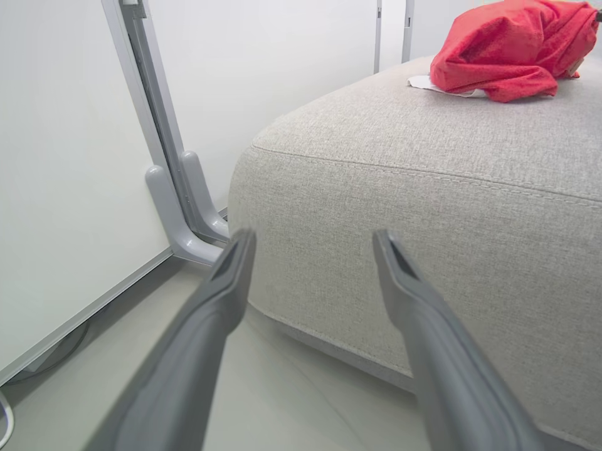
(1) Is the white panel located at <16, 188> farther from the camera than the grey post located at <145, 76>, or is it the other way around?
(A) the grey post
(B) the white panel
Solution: A
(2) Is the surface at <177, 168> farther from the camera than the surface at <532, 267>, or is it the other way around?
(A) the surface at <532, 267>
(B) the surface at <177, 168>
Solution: B
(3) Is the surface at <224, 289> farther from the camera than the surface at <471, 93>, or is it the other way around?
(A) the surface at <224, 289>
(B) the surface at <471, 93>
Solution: B
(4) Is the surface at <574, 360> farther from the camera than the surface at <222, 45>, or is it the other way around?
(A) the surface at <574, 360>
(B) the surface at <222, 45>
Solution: B
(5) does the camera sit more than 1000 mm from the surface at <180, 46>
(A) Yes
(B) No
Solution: B
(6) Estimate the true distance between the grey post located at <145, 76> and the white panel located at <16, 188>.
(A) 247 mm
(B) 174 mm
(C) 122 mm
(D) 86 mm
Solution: A
